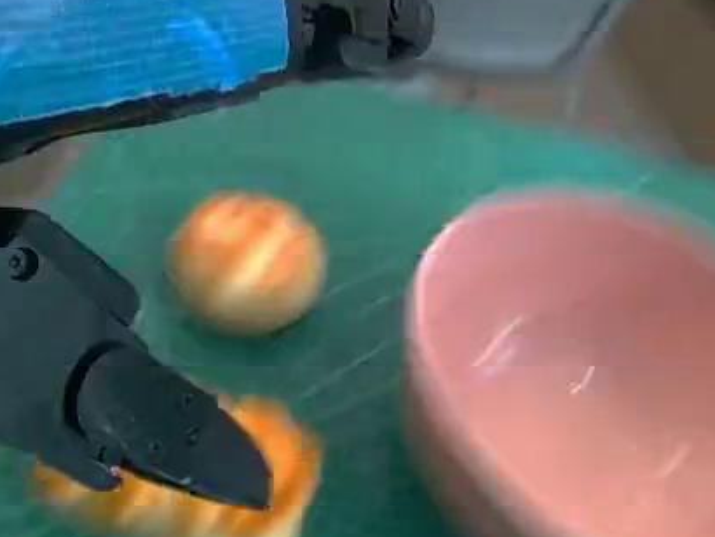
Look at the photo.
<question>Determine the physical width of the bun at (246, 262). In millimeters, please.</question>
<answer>82</answer>
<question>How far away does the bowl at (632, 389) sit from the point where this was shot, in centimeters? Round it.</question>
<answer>34</answer>
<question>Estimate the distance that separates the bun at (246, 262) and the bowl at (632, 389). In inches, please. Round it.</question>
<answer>8</answer>
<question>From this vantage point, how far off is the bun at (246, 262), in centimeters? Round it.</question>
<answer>33</answer>
